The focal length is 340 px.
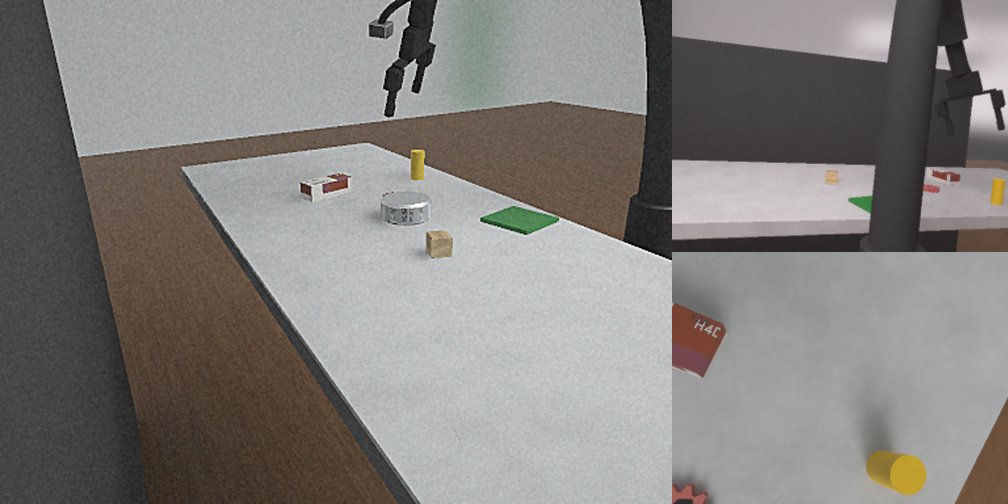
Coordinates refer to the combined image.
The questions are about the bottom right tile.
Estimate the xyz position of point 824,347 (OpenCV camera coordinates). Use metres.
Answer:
(-0.013, -0.027, 0.294)

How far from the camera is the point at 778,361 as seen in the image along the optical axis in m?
0.284

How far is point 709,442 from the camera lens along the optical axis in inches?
10.35

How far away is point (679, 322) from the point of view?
9.50 inches

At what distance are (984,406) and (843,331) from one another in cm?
15.4

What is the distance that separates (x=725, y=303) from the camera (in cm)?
28.2

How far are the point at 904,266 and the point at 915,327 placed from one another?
0.061m

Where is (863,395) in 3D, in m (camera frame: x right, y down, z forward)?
(0.021, 0.015, 0.294)

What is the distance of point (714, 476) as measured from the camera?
260 millimetres

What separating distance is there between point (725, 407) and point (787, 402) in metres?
0.048

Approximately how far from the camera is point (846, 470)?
0.922 feet

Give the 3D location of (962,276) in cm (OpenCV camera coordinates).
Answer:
(12.5, -10.3, 33.6)

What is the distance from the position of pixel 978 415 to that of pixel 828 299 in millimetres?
178

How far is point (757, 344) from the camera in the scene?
28.2 centimetres

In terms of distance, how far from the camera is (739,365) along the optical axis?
0.908ft

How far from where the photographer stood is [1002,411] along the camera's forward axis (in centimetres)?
108.9
